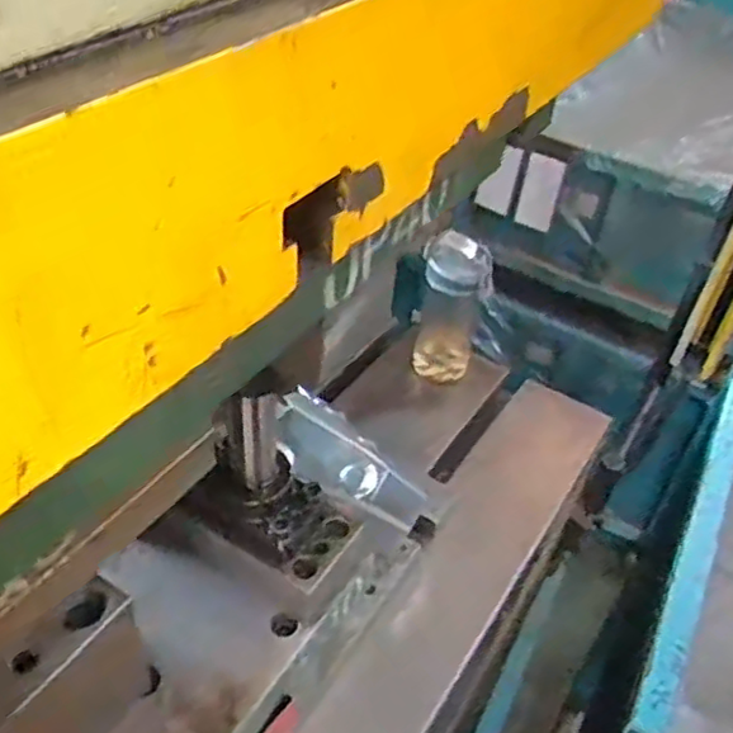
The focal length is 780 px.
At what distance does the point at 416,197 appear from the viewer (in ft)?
1.143

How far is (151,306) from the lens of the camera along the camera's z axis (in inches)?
8.79

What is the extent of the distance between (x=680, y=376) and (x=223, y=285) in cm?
87.7

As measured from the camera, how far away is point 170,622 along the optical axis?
0.566 metres

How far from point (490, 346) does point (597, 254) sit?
1.200ft

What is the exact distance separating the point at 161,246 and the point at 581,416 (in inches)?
30.76

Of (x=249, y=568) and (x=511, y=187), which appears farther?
(x=511, y=187)

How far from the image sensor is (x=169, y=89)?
19.7cm

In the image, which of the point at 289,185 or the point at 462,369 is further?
the point at 462,369

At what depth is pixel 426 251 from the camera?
2.827ft

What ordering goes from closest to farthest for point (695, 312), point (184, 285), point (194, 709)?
point (184, 285)
point (194, 709)
point (695, 312)

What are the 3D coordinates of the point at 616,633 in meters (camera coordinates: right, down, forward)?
(0.374, 0.399, 1.159)

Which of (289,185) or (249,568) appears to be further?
(249,568)

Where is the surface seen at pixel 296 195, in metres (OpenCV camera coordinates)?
(-0.024, -0.058, 0.264)

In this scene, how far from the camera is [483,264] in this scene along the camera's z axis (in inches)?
34.16

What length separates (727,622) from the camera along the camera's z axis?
50.69 inches

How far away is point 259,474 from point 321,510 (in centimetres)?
5.8

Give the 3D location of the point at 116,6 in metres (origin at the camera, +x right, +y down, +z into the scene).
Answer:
(-0.065, -0.093, 0.201)

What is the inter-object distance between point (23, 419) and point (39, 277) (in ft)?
0.129

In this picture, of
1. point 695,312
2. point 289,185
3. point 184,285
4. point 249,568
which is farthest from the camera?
point 695,312

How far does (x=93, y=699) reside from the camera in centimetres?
48.8

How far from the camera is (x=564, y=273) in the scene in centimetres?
183.5

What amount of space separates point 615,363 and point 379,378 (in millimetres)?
1084
